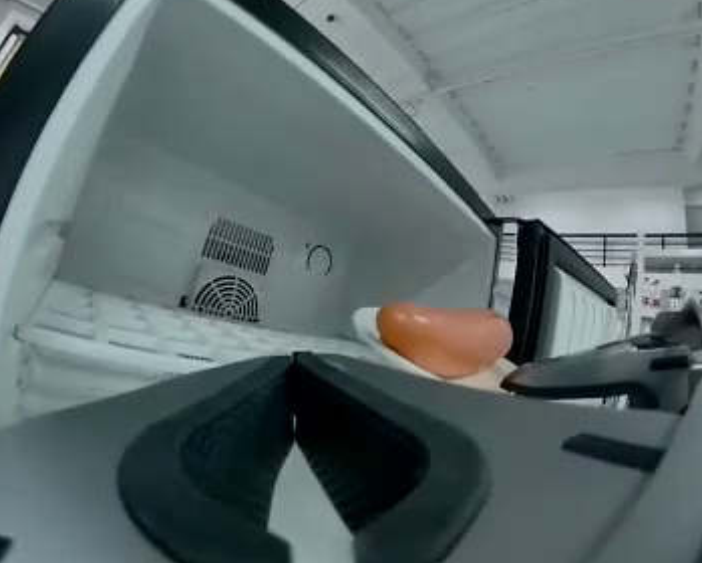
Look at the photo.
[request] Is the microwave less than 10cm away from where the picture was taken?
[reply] not in the image
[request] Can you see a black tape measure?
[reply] no
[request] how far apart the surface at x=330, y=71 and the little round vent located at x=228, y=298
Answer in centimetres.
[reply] 25.1
